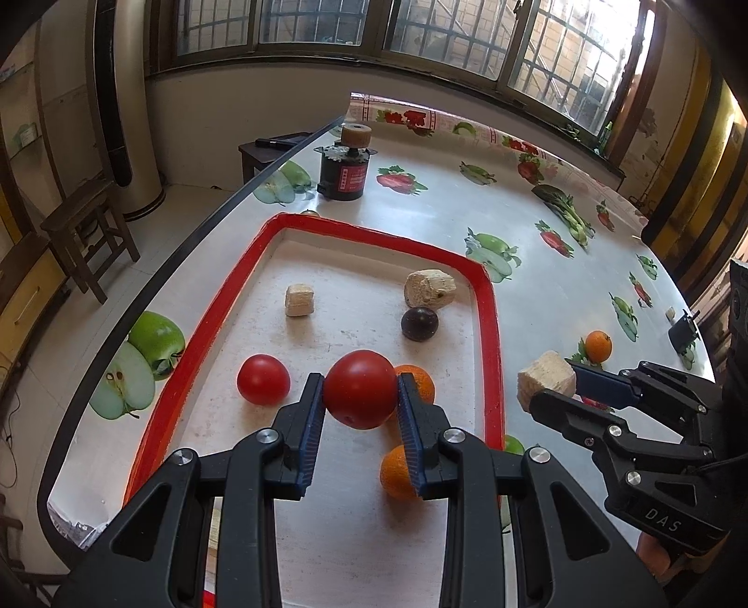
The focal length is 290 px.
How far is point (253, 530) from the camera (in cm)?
4.4
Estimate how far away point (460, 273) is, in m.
0.264
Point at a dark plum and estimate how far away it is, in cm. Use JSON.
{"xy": [420, 324], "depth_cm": 20.8}
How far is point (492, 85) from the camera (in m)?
0.948
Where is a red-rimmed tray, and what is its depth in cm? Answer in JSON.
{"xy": [489, 337], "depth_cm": 21.4}
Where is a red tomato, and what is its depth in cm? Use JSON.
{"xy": [360, 391], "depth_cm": 10.5}
